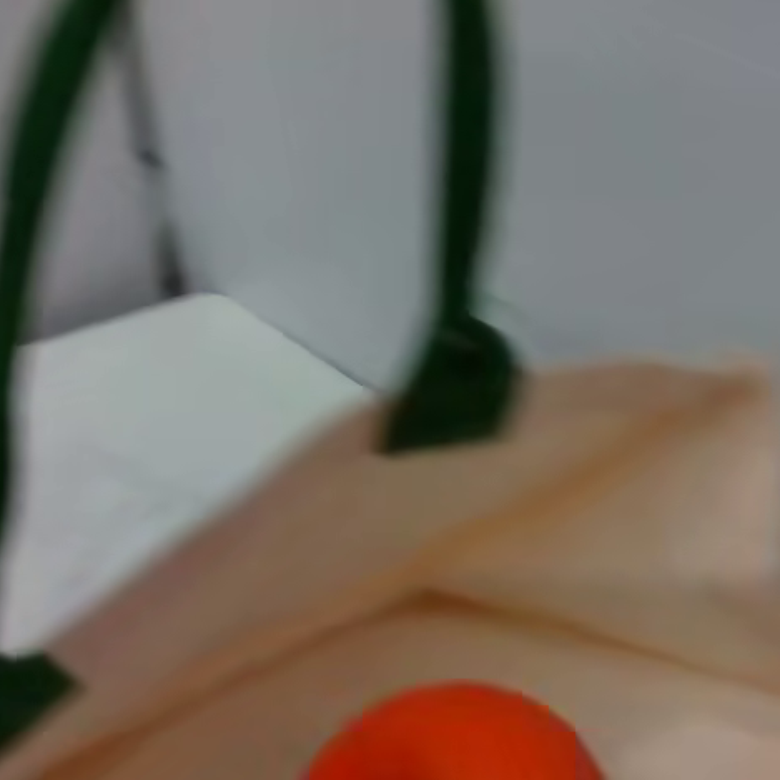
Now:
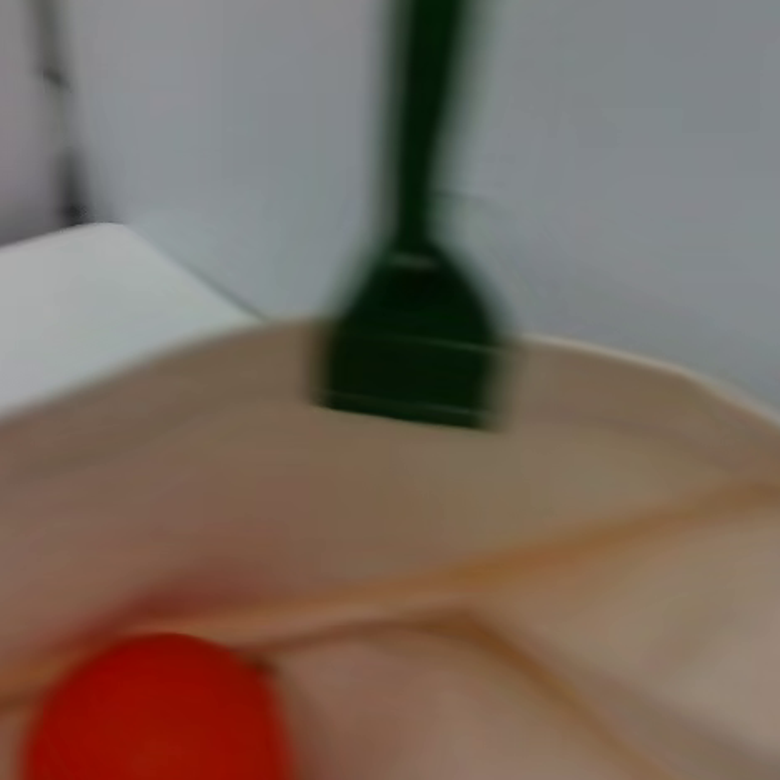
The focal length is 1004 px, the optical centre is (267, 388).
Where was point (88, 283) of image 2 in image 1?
[194, 350]
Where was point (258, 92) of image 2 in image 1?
[356, 166]
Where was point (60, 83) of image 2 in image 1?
[156, 165]
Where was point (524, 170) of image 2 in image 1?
[627, 232]
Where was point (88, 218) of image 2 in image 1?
[189, 288]
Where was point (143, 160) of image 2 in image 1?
[241, 232]
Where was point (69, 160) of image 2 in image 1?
[167, 234]
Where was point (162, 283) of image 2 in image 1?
[263, 347]
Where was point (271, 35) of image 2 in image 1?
[368, 114]
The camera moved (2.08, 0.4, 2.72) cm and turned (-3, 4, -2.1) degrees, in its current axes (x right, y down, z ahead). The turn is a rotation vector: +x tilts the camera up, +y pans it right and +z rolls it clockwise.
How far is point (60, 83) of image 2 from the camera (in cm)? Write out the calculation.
Same point in image 1: (156, 165)
Lens distortion: small
With the camera's turn undone = (156, 165) rotated by (3, -4, 2.1) degrees = (92, 101)
Disparity in x = 92 - 60 = 32 px
Pixels from centre = 92 - 267 = -175 px
Depth = (focal length * move right - pixels from centre * move ahead) / disparity = (1004 * 2.08 - (-175) * 2.72) / 32 = (2088.32 - (-476)) / 32 = 2564.32 / 32 = 80.1 cm
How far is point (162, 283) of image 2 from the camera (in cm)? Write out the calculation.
Same point in image 1: (263, 347)
Lens distortion: small
With the camera's turn undone = (263, 347) rotated by (3, -4, 2.1) degrees = (195, 293)
Disparity in x = 195 - 162 = 33 px
Pixels from centre = 195 - 267 = -72 px
Depth = (focal length * move right - pixels from centre * move ahead) / disparity = (1004 * 2.08 - (-72) * 2.72) / 33 = (2088.32 - (-195.84)) / 33 = 2284.16 / 33 = 69.2 cm
